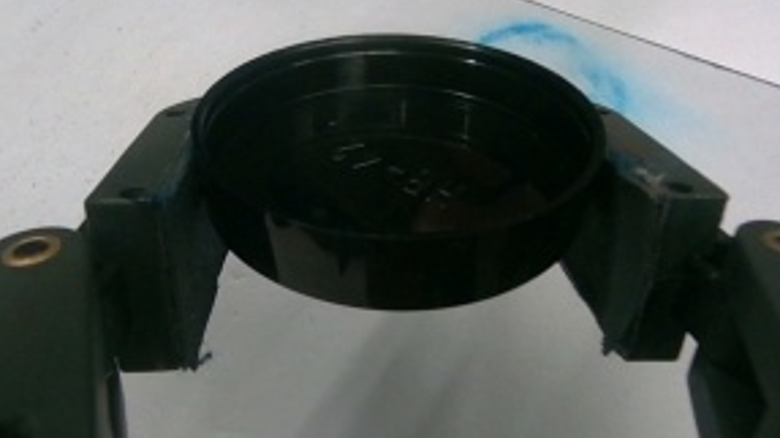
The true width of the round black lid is 5.8cm.
